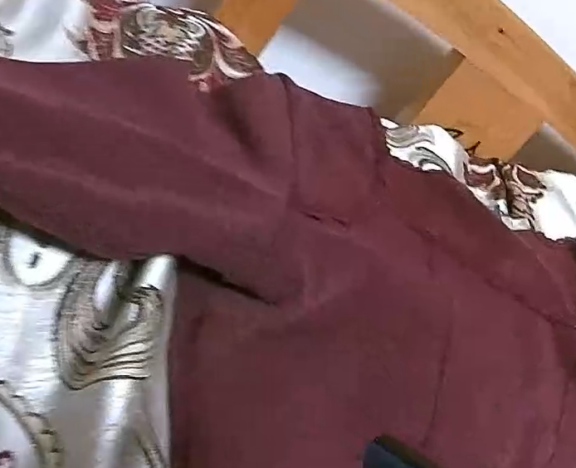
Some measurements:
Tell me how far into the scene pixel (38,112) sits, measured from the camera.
about 0.221 m
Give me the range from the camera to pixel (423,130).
about 0.466 m
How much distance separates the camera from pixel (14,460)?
about 0.157 m
